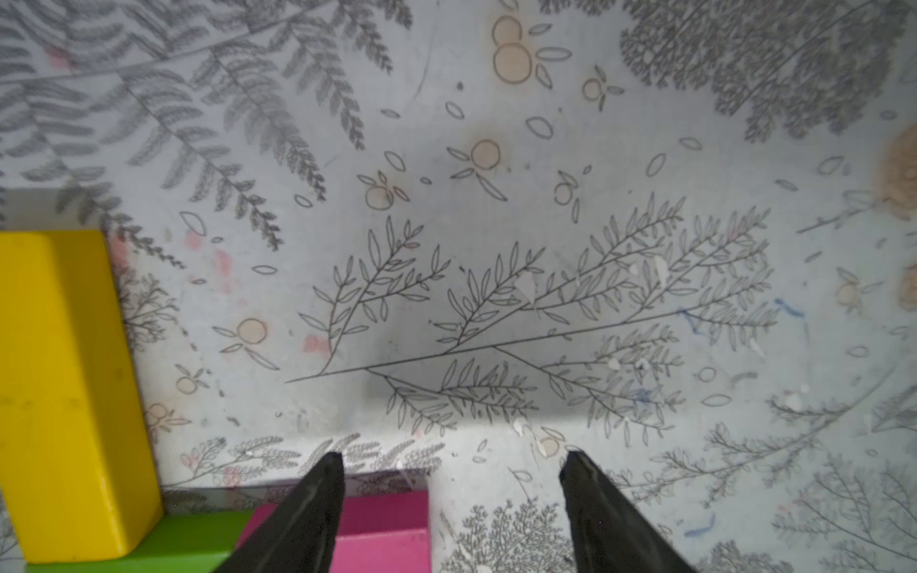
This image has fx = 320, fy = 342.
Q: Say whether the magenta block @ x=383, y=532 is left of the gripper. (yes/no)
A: yes
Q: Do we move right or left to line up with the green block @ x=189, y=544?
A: left
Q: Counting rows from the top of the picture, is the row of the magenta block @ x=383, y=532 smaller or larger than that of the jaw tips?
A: larger
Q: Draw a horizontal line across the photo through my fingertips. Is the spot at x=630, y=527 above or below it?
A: below
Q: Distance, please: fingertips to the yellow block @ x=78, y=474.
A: 10.6 cm
